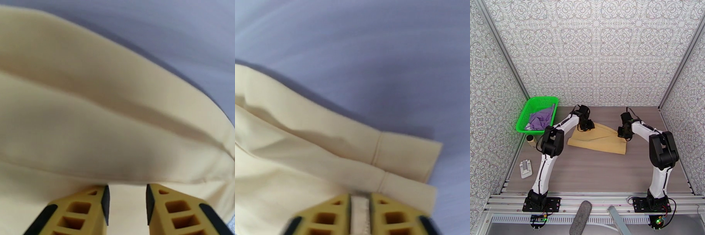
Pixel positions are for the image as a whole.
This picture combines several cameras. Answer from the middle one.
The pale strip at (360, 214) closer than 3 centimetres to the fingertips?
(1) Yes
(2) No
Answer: 1
